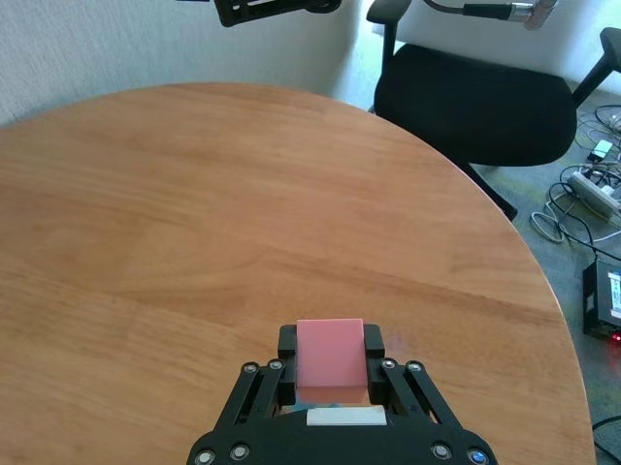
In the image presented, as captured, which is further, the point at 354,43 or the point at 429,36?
the point at 354,43

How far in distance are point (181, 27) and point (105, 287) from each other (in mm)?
459

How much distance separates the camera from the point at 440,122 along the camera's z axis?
38.20 inches

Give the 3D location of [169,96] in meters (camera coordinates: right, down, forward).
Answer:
(-0.162, -0.167, 0.450)

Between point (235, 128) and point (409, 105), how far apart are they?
2.365 feet

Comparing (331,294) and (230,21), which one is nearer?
(230,21)

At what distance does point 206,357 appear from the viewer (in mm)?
261

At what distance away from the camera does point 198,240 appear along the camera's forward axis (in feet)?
1.057

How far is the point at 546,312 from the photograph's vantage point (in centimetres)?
28.9

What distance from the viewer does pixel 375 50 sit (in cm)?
130.3

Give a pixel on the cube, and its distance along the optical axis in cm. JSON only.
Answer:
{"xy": [330, 359], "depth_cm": 16.0}

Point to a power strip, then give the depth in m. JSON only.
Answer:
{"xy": [592, 185], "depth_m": 1.450}

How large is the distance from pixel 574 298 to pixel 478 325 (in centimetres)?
120.3

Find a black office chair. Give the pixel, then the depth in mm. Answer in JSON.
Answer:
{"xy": [475, 108], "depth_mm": 1000}

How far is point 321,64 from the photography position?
107.6 centimetres

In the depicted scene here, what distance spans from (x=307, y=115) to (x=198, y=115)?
12.2 centimetres

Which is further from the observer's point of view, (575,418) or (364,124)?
(364,124)

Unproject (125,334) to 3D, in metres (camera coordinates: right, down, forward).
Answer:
(-0.129, 0.070, 0.270)

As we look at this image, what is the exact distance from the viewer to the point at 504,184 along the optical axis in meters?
1.531

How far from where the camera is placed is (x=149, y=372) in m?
0.254
